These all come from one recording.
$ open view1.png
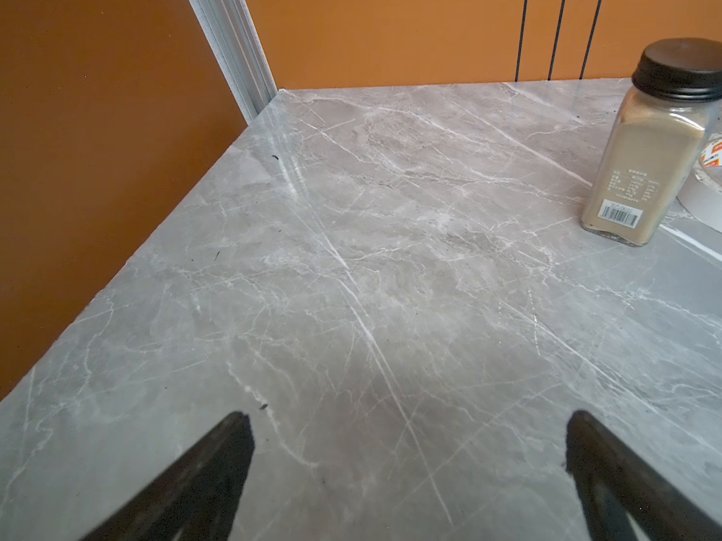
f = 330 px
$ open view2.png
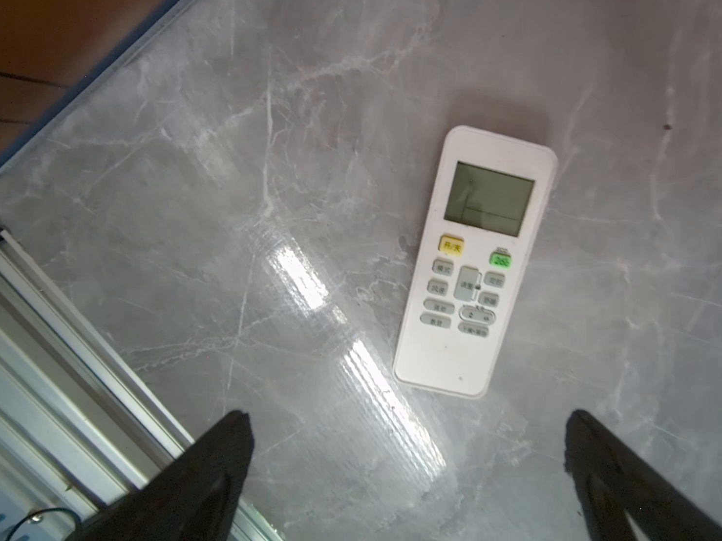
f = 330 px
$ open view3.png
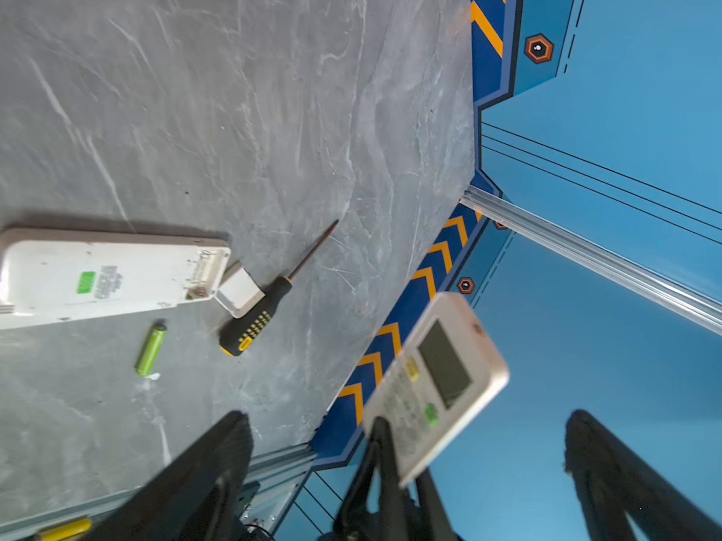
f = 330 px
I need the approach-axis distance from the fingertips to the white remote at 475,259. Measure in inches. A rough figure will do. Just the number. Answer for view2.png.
3
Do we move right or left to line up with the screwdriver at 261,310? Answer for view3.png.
left
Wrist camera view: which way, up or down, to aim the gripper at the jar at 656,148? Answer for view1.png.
up
